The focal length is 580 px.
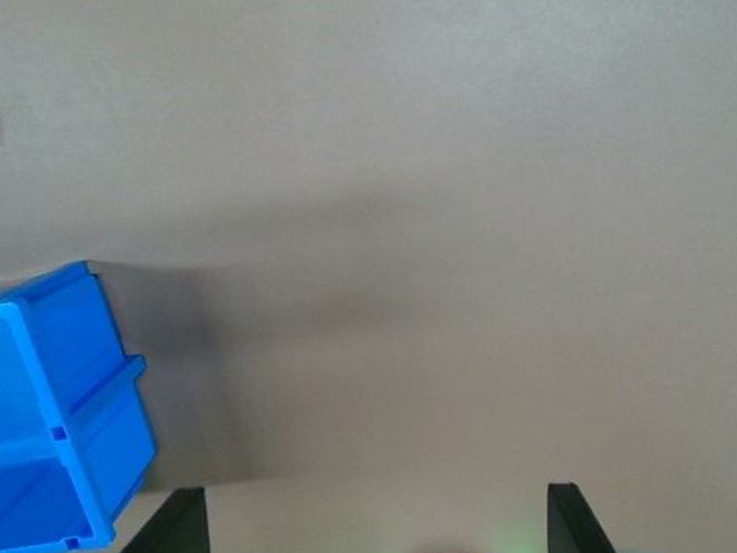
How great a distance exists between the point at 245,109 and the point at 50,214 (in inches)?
9.45

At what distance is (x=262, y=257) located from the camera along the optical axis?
2.040 feet

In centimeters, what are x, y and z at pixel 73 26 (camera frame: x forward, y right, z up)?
(57.0, -27.7, 23.7)

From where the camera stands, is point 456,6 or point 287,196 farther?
point 287,196

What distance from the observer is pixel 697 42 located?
0.515 m

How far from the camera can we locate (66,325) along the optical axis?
0.572 metres

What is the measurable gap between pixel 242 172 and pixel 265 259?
92 millimetres

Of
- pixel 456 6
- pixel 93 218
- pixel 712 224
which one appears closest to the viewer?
pixel 456 6

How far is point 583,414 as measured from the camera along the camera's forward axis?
640mm

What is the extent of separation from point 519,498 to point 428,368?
0.206 m

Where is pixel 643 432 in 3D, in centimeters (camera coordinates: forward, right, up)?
(63.9, 31.7, -18.1)

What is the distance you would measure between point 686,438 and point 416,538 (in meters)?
0.347

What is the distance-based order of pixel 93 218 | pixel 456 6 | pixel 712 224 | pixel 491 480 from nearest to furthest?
pixel 456 6
pixel 712 224
pixel 93 218
pixel 491 480

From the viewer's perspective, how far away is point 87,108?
0.592 m

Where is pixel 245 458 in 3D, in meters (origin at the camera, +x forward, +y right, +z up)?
(0.699, -0.145, -0.217)

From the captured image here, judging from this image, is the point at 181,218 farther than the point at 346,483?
No

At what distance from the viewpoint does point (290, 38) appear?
1.814 feet

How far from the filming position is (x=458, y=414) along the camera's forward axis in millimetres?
655

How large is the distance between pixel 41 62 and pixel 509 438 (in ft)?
2.048

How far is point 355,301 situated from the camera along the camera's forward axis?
626mm

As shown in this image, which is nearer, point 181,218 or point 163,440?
point 181,218

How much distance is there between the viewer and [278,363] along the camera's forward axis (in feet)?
2.157

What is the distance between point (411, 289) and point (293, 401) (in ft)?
0.632
